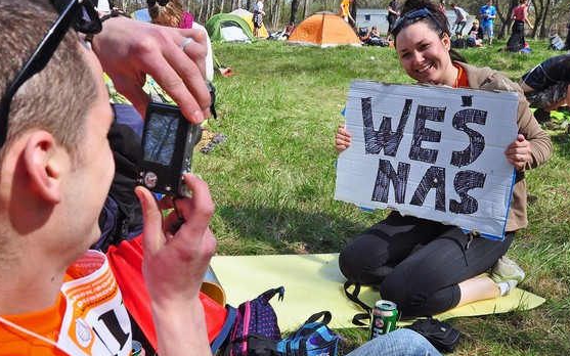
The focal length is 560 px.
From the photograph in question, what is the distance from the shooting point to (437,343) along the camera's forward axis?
2822mm

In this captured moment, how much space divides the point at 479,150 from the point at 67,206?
8.83ft

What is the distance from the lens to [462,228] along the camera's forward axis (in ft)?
10.9

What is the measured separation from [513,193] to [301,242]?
1.54 metres

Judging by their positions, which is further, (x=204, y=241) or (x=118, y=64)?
(x=118, y=64)

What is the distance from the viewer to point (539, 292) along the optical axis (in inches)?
136

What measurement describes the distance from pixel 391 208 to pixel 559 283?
3.73 feet

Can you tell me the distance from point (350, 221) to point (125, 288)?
7.30 feet

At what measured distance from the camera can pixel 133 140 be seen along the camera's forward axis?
2.74 m

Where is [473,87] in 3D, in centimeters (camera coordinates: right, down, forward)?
(117, -56, 346)

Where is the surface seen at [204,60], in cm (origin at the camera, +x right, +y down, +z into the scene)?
(-21, -30, 143)

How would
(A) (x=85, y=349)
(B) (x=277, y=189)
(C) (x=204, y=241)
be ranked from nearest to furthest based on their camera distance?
(A) (x=85, y=349) → (C) (x=204, y=241) → (B) (x=277, y=189)

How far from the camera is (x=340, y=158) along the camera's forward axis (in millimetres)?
3654

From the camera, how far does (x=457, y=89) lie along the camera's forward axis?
10.5 feet

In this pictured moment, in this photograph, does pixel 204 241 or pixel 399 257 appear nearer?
pixel 204 241

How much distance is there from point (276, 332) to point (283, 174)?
239cm

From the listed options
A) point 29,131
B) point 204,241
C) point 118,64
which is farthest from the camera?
point 118,64

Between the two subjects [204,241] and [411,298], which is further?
[411,298]

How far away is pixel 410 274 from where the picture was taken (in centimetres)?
318

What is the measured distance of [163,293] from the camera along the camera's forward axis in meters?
1.24

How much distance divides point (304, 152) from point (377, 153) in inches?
86.8

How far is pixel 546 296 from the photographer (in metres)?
3.39

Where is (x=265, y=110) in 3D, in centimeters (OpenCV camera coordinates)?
(-25, -86, 717)
